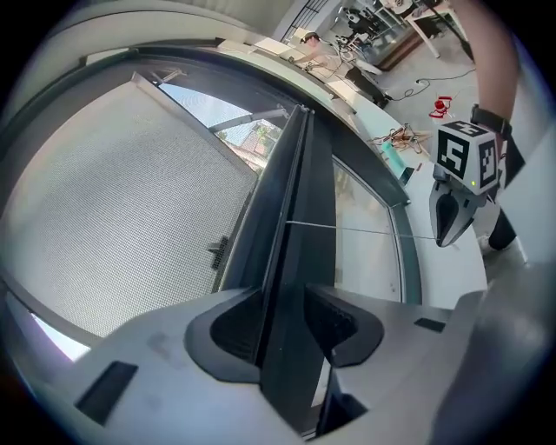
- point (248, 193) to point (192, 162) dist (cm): 25.8
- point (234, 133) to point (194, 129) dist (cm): 17.3
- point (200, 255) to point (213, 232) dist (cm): 8.8
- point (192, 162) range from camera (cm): 40.4
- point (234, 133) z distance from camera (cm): 44.4
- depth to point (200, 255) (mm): 377
